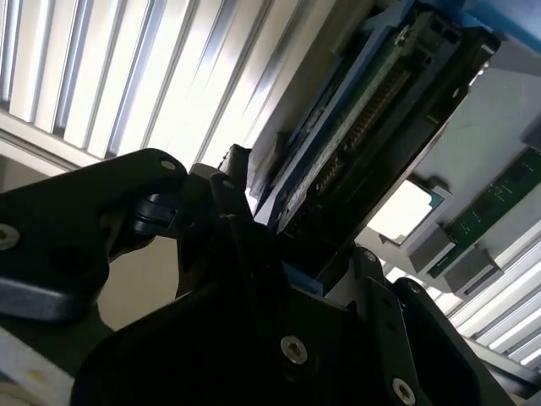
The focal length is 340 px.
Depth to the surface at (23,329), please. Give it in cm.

about 6.0 cm

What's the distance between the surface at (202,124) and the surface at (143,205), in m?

about 0.144 m

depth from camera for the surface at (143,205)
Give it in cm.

about 10.0 cm

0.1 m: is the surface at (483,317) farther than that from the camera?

yes

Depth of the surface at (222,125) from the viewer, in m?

about 0.232 m

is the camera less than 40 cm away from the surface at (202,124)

yes

